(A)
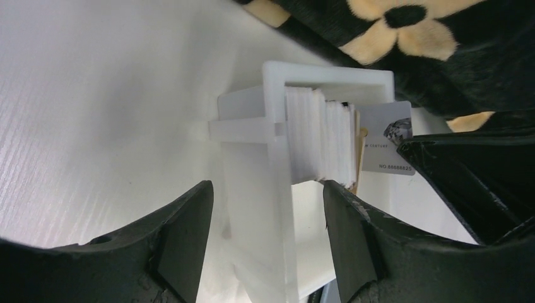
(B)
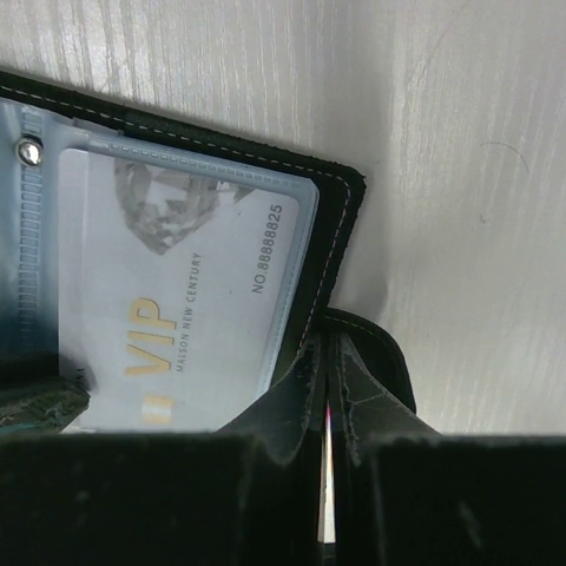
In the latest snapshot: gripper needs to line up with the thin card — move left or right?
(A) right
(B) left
(B) left
